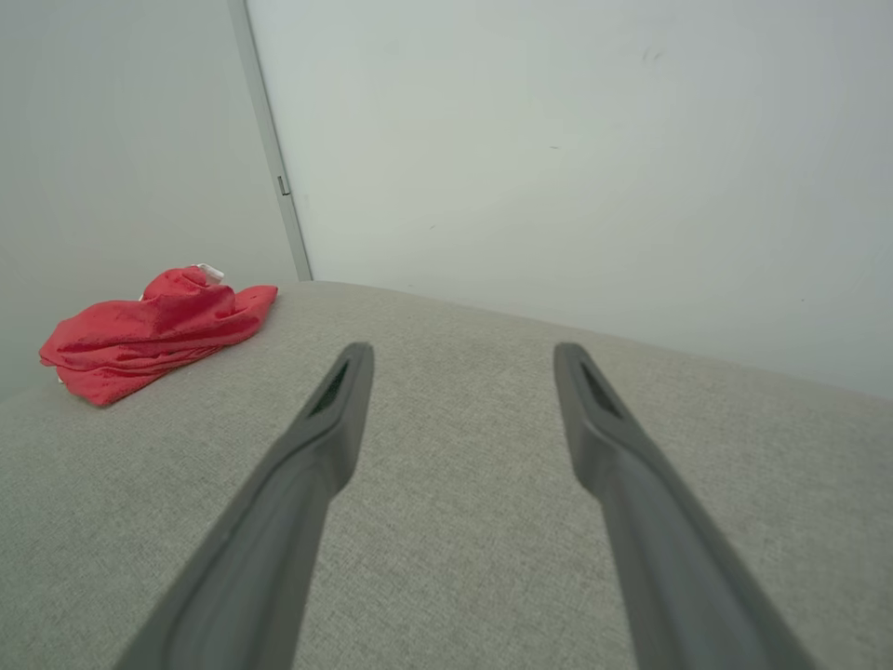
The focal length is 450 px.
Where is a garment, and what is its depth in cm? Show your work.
Pixel: (152, 335)
Edge pixels: (144, 294), (179, 367)
Apparent span = √((179 - 144)² + (367 - 294)²) = 81 px
Actual span ≈ 7.3 cm
Depth = focal length · actual span / apparent span = 450 · 7.3 / 81 = 40.6 cm
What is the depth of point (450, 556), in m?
0.227
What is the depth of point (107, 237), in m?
0.665
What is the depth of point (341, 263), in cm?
90.5
